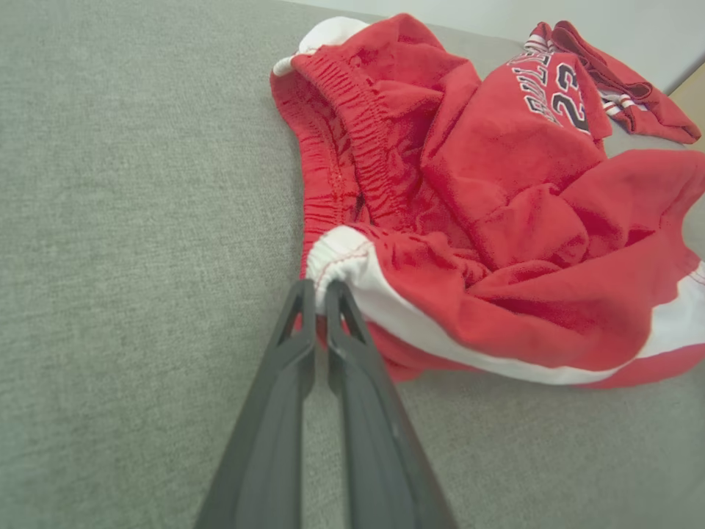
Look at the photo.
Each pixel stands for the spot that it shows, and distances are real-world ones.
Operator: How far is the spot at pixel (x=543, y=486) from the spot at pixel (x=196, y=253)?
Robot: Roughly 17.5 centimeters.
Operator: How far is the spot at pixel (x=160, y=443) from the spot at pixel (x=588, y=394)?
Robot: Roughly 19.9 centimeters.
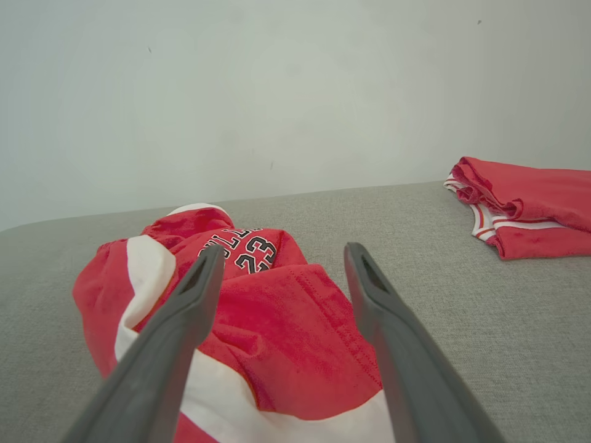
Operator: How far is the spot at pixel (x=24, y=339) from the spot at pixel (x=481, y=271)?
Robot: Roughly 39.8 centimeters.
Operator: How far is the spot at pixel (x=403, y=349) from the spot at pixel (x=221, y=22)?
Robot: Roughly 61.2 centimeters.
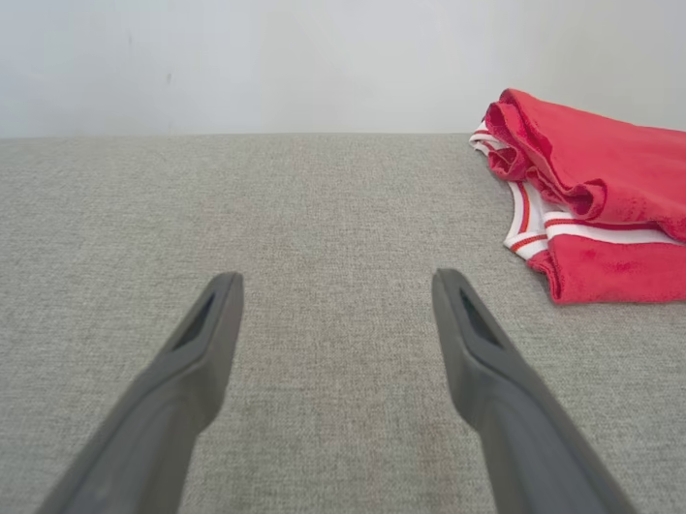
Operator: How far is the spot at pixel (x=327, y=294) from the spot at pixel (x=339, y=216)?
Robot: Roughly 6.2 centimeters.
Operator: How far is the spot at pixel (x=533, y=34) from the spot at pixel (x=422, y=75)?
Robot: Roughly 11.8 centimeters.
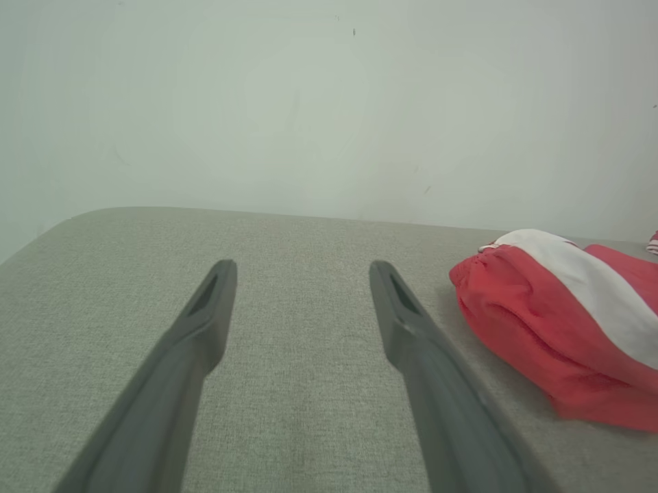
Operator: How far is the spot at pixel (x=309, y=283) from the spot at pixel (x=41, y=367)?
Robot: Roughly 21.9 centimeters.
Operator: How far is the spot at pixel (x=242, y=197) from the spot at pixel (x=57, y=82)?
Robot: Roughly 36.1 centimeters.
